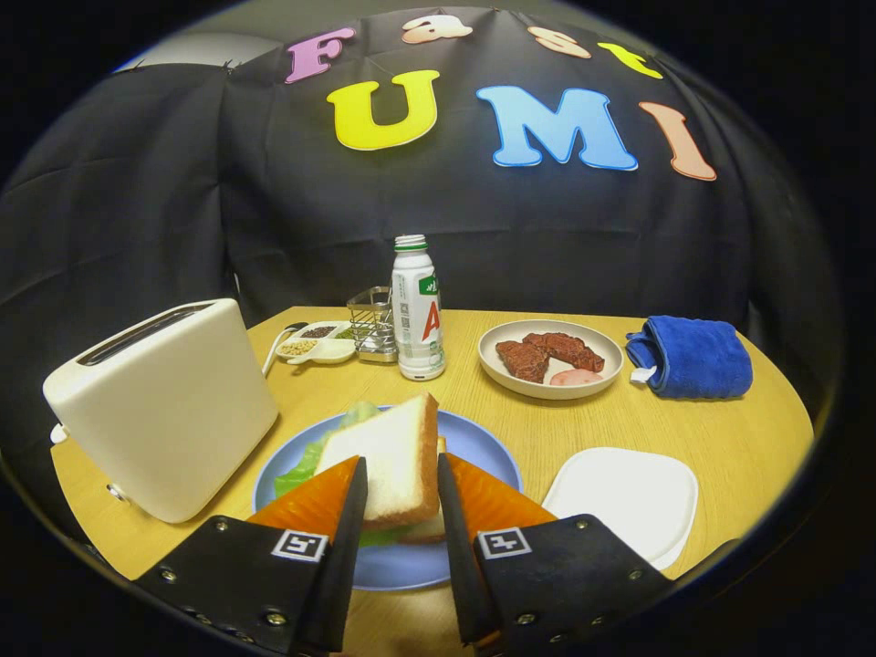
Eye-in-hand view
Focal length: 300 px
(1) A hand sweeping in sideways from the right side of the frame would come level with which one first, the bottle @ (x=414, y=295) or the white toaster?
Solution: the bottle
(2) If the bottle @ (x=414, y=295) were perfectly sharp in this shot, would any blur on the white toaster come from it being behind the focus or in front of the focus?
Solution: in front of the focus
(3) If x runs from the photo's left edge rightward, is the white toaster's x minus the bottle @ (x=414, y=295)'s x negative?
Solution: yes
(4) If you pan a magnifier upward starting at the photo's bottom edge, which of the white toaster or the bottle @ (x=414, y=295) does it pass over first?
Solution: the white toaster
